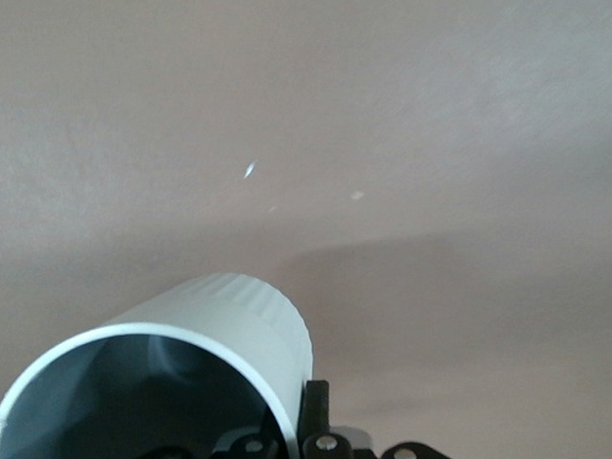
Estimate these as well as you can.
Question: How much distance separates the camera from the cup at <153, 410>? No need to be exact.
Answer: From the lens, the cup at <153, 410> is about 0.20 m away.

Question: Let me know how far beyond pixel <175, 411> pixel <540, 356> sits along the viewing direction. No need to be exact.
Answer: In this image, pixel <540, 356> is behind pixel <175, 411> by roughly 0.07 m.

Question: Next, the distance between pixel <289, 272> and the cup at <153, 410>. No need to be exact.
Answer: The vector from pixel <289, 272> to the cup at <153, 410> has a length of 0.11 m.

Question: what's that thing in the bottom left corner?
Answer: it's a white, hollow cylinder that looks like a cup or a piece of pipe, with its open end facing the camera.

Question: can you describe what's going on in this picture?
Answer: a white hollow cylinder with a ribbed far end sits at the lower left, right by the black parts of a gripper. behind it is a plain beige-brown surface with a few small pale marks and some soft shadows.

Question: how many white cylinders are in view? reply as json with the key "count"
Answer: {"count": 1}

